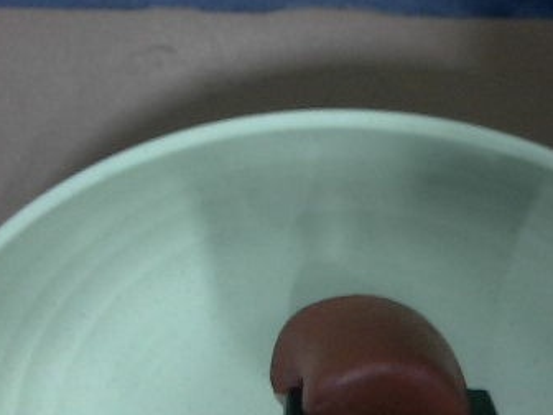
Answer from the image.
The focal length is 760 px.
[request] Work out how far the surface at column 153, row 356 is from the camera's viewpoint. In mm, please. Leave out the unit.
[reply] 188
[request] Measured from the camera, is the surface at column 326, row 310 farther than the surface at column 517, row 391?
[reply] no
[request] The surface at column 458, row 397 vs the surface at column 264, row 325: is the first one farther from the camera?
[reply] no
